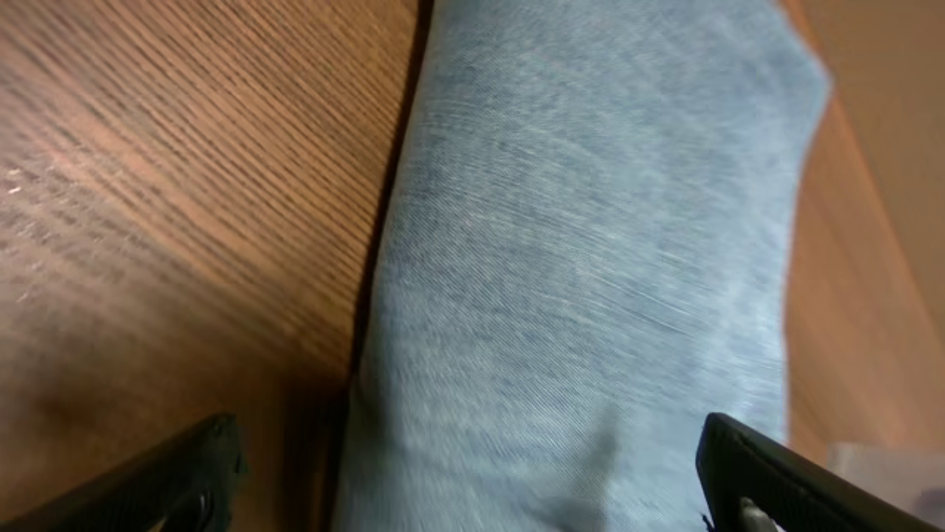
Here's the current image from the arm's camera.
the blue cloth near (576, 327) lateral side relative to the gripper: right
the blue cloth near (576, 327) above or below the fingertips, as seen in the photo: above
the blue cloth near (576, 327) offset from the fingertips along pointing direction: 0.03 meters
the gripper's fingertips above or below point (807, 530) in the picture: above
